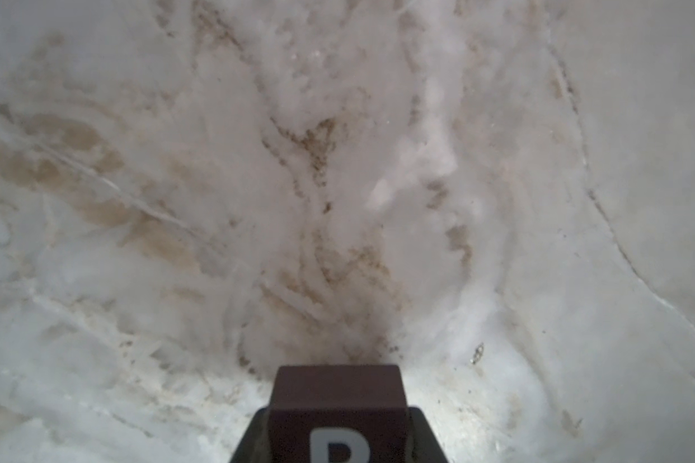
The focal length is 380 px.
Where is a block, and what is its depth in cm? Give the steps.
Position in the image: (337, 407)
Edges: (269, 441), (406, 441)
Size in pixels = 406 - 269 = 137 px
Physical size ≈ 2.9 cm
Depth = focal length × physical size / size in pixels = 380 × 2.9 / 137 = 8.0 cm
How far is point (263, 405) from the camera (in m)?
0.108
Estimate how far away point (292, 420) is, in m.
0.079
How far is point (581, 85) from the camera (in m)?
0.094
